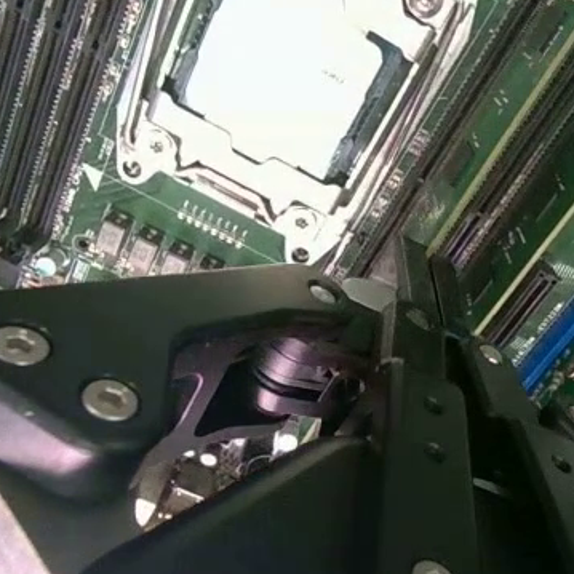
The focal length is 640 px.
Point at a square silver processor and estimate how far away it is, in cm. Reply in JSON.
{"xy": [306, 63], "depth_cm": 16.5}
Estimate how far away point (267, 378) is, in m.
0.114
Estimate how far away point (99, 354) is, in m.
0.079
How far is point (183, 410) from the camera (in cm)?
9.9
